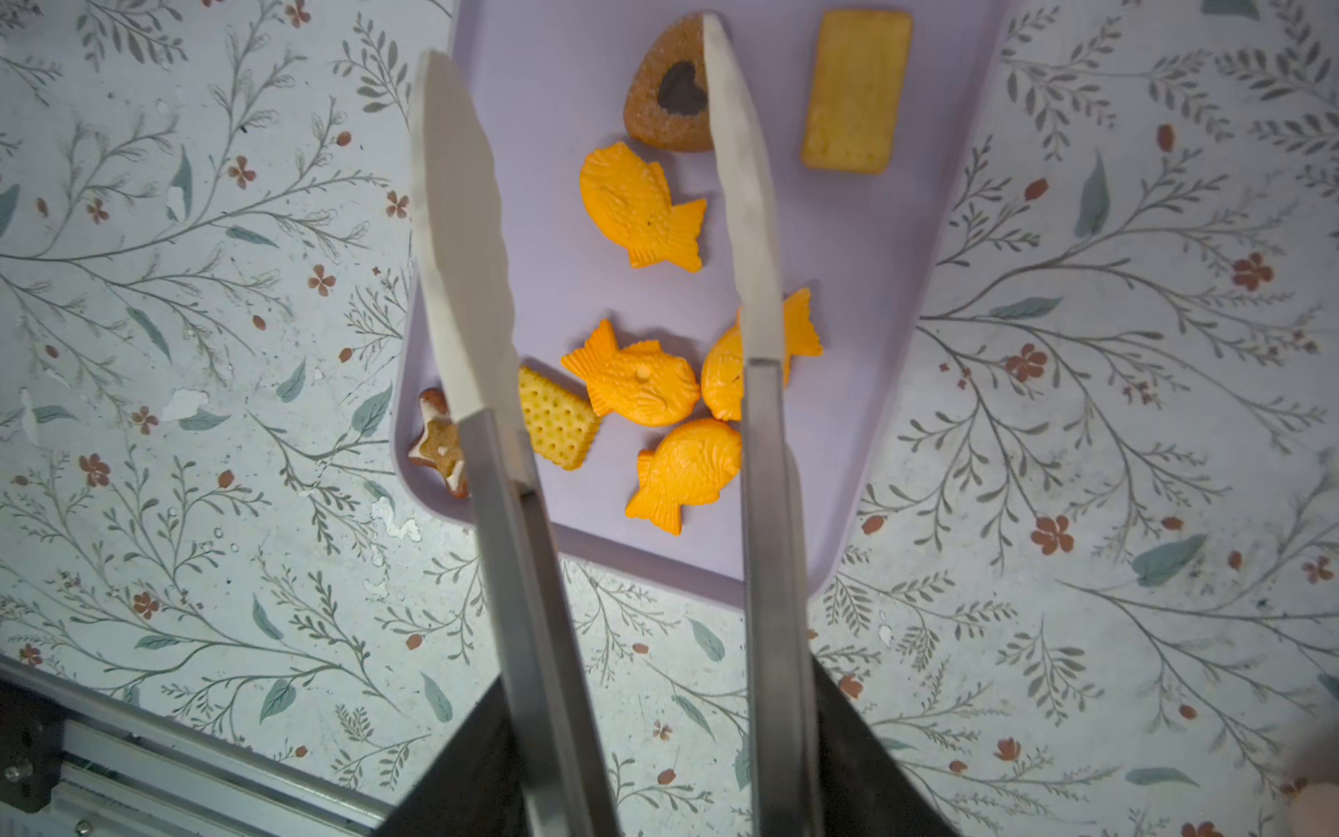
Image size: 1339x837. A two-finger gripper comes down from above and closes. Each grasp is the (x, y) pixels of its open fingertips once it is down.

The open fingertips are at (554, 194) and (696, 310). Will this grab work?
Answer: No

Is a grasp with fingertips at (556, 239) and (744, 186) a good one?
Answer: Yes

